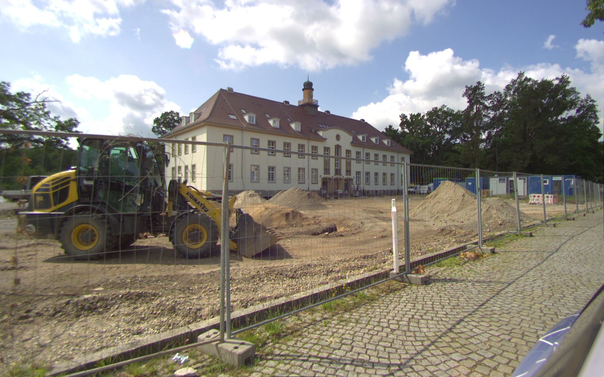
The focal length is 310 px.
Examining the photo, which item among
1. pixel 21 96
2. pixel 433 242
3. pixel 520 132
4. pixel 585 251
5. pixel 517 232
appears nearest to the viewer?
pixel 585 251

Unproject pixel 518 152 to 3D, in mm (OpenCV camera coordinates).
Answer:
(41529, -5803, 58684)

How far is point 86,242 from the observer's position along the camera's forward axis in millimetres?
6483

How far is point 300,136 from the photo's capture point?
5010 cm

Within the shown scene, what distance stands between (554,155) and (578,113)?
1548 cm

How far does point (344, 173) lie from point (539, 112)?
133 ft

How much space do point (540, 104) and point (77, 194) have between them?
76865 mm

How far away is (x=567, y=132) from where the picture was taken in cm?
5502

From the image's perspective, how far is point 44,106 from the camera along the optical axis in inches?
2054

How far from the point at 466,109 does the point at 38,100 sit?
8018 centimetres

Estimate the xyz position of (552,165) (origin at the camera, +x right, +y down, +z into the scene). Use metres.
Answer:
(50.62, -3.79, 62.01)

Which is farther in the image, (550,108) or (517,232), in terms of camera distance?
(550,108)

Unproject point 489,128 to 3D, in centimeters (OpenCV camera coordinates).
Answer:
(4267, -1199, 6944)

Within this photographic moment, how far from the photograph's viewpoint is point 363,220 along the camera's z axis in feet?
57.6

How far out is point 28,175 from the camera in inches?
87.9

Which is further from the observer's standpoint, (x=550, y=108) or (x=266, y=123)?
(x=550, y=108)

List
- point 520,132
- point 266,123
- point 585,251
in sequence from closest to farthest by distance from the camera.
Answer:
point 585,251
point 266,123
point 520,132

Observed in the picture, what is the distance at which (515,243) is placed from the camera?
27.0 feet

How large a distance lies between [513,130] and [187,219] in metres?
78.1

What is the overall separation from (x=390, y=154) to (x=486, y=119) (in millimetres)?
20682

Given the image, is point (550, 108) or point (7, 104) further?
point (550, 108)

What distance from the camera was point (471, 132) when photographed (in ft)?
226

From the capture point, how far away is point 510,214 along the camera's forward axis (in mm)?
15026
